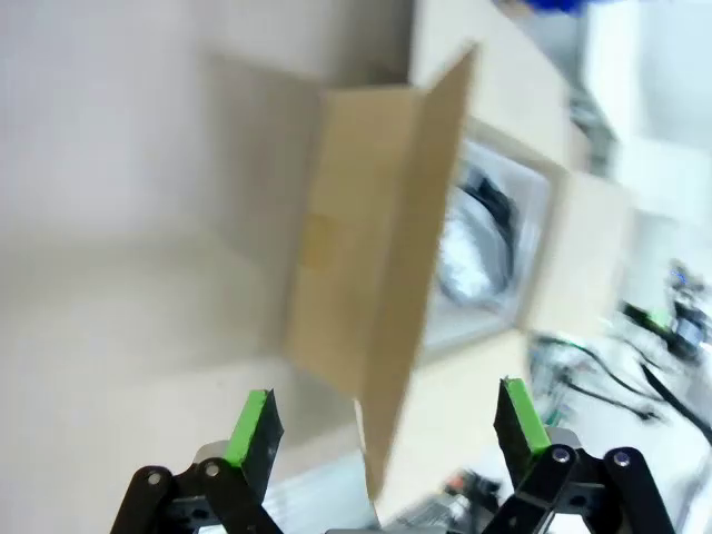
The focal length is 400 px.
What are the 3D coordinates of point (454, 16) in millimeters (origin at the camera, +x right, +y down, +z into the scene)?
(80, -209, 276)

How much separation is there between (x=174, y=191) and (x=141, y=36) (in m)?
0.116

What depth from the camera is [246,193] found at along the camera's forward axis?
308 mm

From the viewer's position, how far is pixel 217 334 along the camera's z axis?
32.6cm

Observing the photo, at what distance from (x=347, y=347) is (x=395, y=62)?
0.281 meters

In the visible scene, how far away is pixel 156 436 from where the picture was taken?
0.999 feet

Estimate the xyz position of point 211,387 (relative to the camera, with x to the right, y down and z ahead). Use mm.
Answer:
(-128, 102, 335)

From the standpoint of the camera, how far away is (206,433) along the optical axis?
342 mm

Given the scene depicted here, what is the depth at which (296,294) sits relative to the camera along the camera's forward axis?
1.205 feet

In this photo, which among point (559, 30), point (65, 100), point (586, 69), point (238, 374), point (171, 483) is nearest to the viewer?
point (171, 483)

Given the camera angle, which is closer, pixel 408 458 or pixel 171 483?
pixel 171 483

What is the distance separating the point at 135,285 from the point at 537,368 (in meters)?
1.786

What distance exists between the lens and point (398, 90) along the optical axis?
0.272 metres

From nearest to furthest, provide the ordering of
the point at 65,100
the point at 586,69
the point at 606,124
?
the point at 65,100 → the point at 586,69 → the point at 606,124

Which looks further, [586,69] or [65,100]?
[586,69]

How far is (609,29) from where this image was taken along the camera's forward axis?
0.812 m

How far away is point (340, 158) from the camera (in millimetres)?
318

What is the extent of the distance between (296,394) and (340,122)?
274 mm

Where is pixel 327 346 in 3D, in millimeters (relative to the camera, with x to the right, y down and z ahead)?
(-24, 62, 339)

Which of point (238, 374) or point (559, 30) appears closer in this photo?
point (238, 374)

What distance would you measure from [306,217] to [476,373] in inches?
10.71

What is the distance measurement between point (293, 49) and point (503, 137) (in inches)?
9.00

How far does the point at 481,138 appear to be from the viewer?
0.402m
